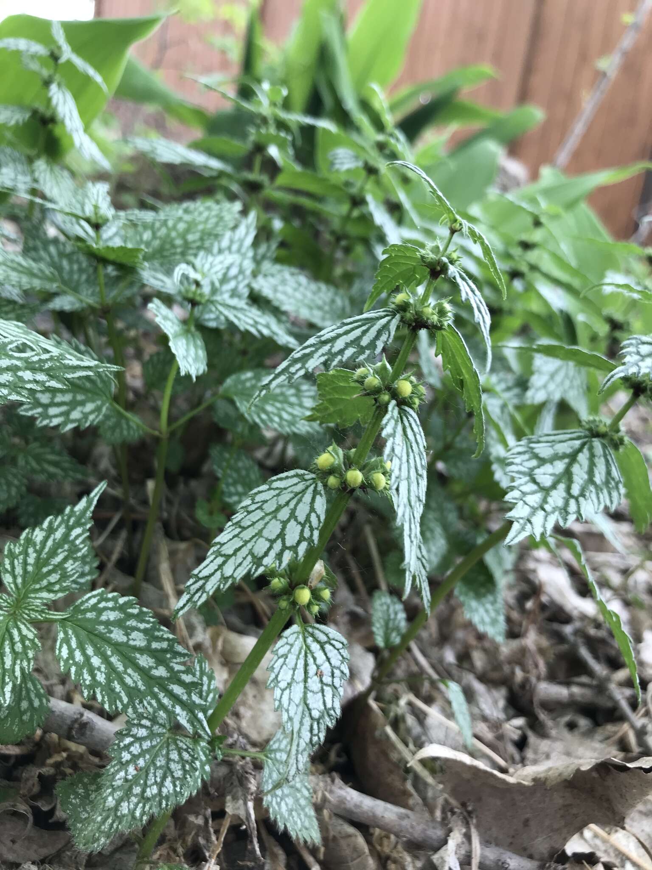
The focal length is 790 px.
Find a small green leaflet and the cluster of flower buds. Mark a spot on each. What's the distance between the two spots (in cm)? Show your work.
Small green leaflet: at (407, 481), depth ≈ 18.4 cm
Cluster of flower buds: at (350, 473), depth ≈ 19.1 cm
Offset in the image plane ≈ 1.3 cm
Depth offset = 19.1 − 18.4 = 0.7 cm
Straight-line distance = √(offset in the image plane² + depth offset²) = √(1.3² + 0.7²) = 1.5 cm
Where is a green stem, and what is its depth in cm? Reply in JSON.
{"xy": [157, 480], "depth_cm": 26.6}
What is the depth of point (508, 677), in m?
0.34
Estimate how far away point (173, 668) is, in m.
0.20
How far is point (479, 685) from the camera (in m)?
0.34
